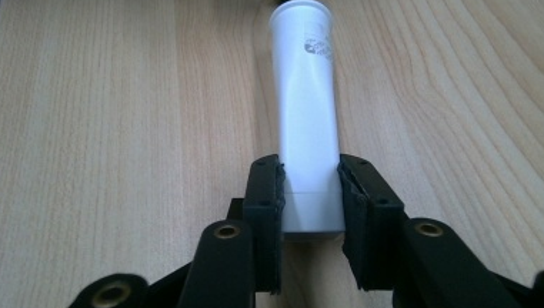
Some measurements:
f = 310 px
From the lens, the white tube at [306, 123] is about nine centimetres away.
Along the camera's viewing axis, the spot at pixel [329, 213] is eight centimetres out.
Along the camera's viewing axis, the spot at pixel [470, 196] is eleven centimetres out.
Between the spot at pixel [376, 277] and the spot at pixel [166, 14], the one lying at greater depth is the spot at pixel [166, 14].
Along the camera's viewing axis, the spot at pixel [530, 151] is twelve centimetres out.
